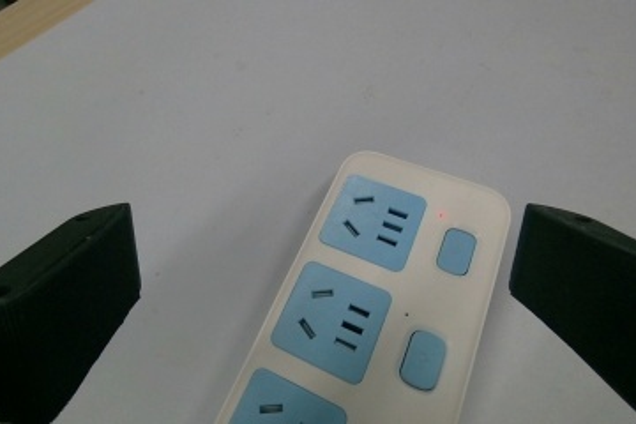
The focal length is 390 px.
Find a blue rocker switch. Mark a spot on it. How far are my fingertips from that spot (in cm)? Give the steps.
Where the fingertips would meet: at (331, 219), depth ≈ 11.2 cm
Blue rocker switch: at (456, 253), depth ≈ 14.3 cm
Forward = object depth - fingertip depth = 14.3 - 11.2 = 3.1 cm
Right of the fingertips ≈ 5.0 cm
Down from the fingertips ≈ 1.3 cm
Straight-line distance = sqrt(forward^2 + right^2 + down^2) = sqrt(3.1^2 + 5.0^2 + 1.3^2) = 6.0 cm
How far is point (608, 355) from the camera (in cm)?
7.2
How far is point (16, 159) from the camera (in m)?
0.219
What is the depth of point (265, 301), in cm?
17.0
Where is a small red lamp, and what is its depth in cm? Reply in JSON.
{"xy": [442, 212], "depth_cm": 15.1}
